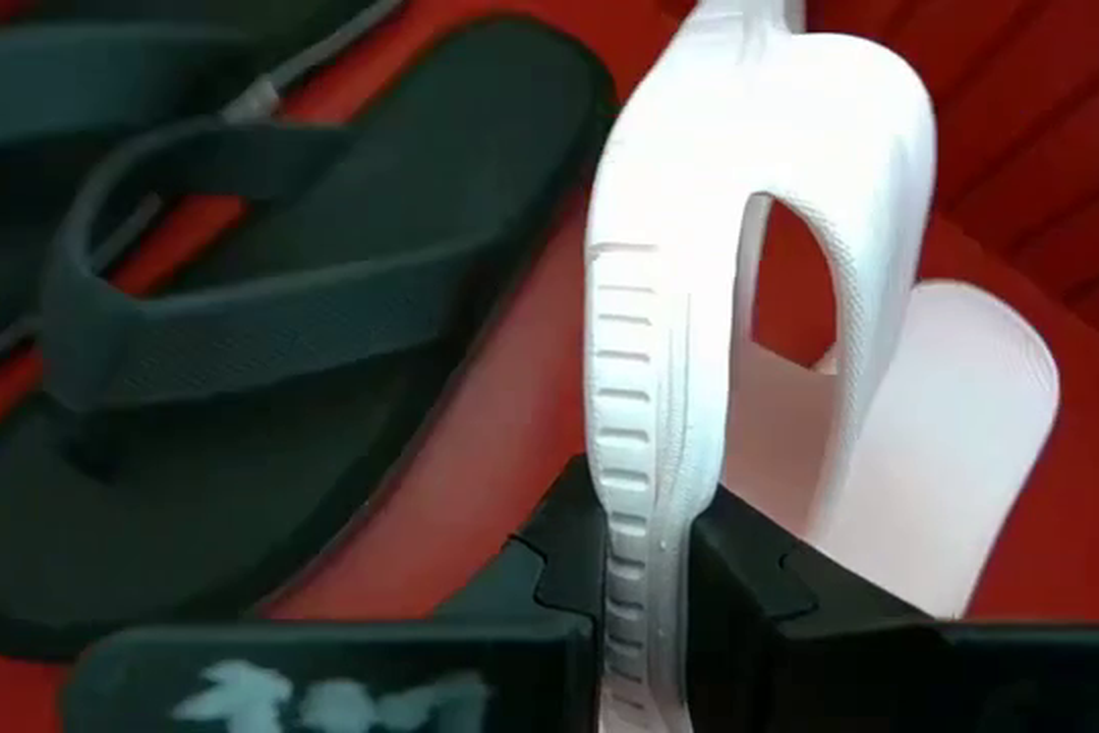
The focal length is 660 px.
<question>Which horizontal direction should the black slide seen at (178, 471) be moved so that it is in the centre of the image, not off to one side?</question>
<answer>Right.</answer>
<question>To get the strap seen at (27, 82) onto the black slide seen at (178, 471), is the required image direction down or up?</question>
<answer>Down.</answer>
<question>For horizontal centring in the photo, must the strap seen at (27, 82) travel left or right?</question>
<answer>Right.</answer>
